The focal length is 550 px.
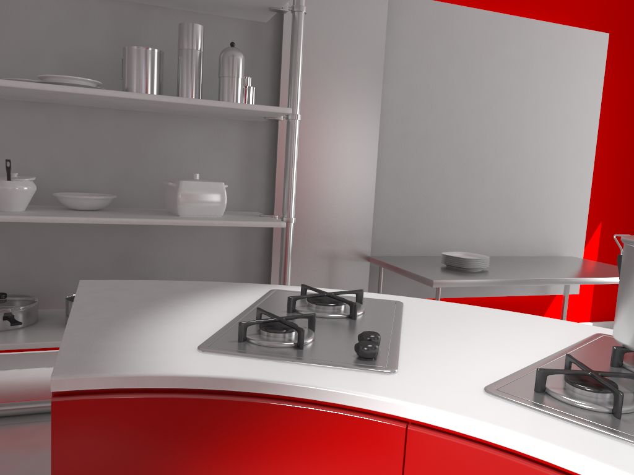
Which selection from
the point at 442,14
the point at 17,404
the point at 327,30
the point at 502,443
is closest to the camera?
the point at 502,443

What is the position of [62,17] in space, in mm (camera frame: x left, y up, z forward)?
(1202, 1039, 2591)

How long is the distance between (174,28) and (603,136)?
3247 millimetres

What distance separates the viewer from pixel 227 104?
92.0 inches

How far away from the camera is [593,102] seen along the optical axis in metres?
3.74

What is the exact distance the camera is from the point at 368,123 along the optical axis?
10.2 feet

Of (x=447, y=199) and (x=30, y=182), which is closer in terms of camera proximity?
(x=30, y=182)

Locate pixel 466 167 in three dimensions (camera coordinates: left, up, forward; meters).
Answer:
(-0.94, 0.44, 3.46)

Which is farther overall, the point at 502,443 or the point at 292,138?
the point at 292,138

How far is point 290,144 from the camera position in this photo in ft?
8.87

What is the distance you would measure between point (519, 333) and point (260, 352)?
51 cm

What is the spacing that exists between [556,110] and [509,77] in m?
0.44

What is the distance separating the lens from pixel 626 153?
4.30 m

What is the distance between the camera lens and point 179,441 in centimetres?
74

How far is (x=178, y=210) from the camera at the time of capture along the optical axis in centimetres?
246

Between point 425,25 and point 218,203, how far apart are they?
66.8 inches

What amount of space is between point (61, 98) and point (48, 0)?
0.57 m

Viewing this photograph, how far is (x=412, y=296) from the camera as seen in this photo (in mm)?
3449

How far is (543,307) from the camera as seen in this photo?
4.22m

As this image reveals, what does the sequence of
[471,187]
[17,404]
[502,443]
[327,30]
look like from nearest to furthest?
[502,443], [17,404], [327,30], [471,187]

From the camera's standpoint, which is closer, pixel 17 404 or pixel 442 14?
pixel 17 404

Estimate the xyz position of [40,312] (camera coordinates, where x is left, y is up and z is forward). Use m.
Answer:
(1.33, -0.36, 2.64)

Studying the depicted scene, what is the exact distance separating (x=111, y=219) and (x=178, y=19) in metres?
1.16
